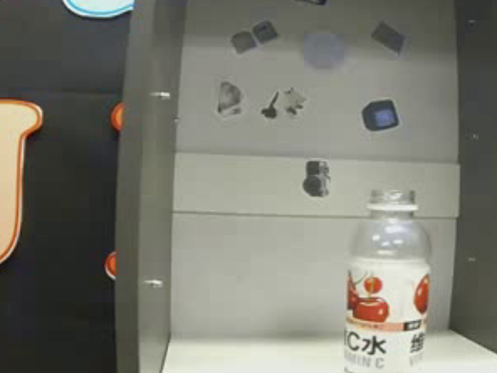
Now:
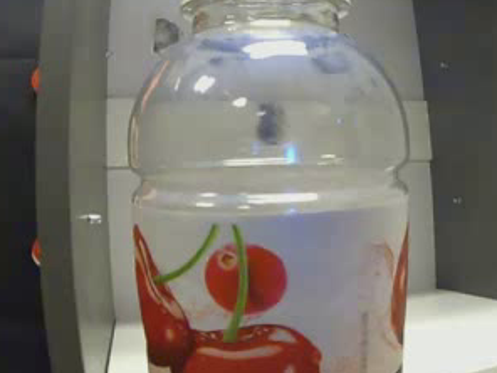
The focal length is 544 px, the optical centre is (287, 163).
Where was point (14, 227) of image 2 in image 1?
[92, 244]
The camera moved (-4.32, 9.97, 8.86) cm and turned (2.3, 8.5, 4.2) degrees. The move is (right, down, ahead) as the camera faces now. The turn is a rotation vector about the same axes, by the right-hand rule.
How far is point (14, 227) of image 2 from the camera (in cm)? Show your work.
In image 1: (92, 244)
Lens distortion: too large to triangulate
Estimated depth ≈ 62.1 cm
